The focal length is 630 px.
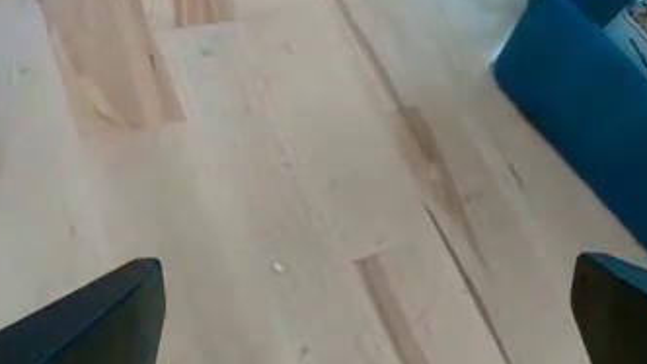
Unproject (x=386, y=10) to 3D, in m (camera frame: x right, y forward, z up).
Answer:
(0.034, 0.338, 0.091)

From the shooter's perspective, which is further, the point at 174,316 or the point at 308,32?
the point at 308,32

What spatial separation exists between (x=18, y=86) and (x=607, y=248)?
27.4 centimetres

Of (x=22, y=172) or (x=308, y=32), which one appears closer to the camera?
(x=22, y=172)

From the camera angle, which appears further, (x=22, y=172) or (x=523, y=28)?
(x=523, y=28)

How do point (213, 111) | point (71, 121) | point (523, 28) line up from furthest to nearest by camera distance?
point (523, 28)
point (213, 111)
point (71, 121)

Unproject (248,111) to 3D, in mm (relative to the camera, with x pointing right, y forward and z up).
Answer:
(-33, 281, 31)

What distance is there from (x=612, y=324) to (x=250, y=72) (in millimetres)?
223

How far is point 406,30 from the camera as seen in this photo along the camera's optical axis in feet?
1.100

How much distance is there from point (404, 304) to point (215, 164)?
97mm

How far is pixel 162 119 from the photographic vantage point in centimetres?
26.6

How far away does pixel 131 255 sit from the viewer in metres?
0.235

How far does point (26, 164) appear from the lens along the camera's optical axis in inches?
9.42

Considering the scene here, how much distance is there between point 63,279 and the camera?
0.224 meters

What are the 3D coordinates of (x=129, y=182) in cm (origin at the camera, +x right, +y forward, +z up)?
(-7.6, 24.8, 0.0)

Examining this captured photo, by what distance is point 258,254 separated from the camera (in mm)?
250

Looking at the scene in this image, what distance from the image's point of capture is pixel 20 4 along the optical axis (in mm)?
272

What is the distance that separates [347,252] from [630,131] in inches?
5.62

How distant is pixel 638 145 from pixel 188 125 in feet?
0.664

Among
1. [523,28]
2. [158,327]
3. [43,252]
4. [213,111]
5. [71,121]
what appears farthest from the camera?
[523,28]

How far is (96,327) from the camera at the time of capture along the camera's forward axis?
0.263 feet

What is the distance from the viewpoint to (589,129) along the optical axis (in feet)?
0.999

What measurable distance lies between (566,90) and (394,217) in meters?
0.105
